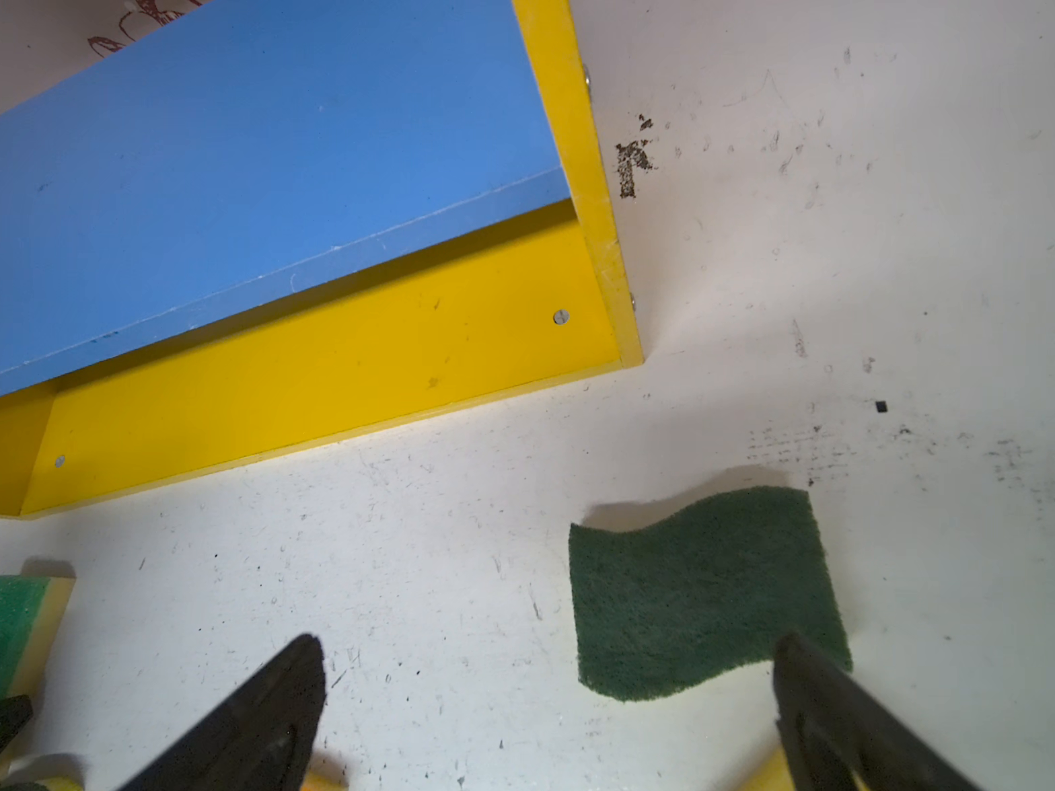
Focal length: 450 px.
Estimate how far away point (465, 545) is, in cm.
25.7
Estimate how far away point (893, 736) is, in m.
0.07
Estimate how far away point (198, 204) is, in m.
0.19
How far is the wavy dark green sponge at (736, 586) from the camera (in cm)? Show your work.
Real span ≈ 10.8 cm
Endpoints: (574, 611), (829, 573)
Apparent span = √((829 − 574)² + (611 − 573)²) = 258 px
Depth = focal length × real span / apparent span = 450 × 10.8 / 258 = 18.8 cm
